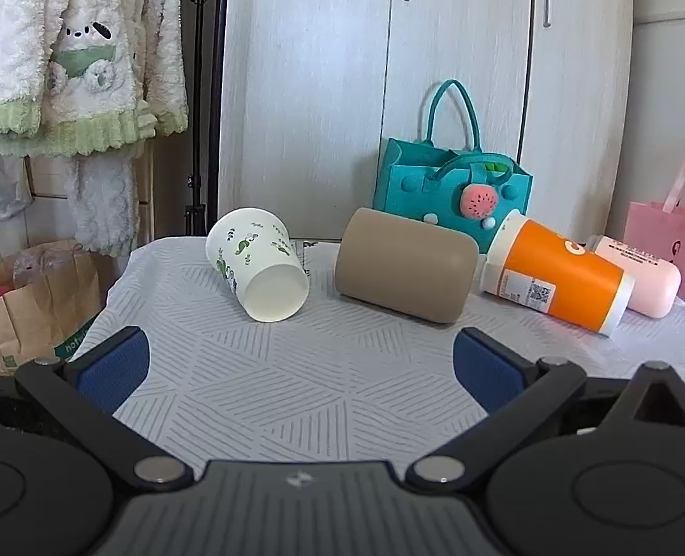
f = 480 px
Let me check the distance from the surface at <453, 236> to the surface at <226, 41>.
Roughly 72.7 centimeters.

Length of the straight line joining the surface at <105, 292> and the surface at <263, 535>?
Roughly 117.4 centimeters.

What's the depth to the surface at <673, 102>?
Roughly 90.9 centimeters.

What's the distance from my viewpoint to the surface at <105, 292>?
Roughly 107.5 centimeters.

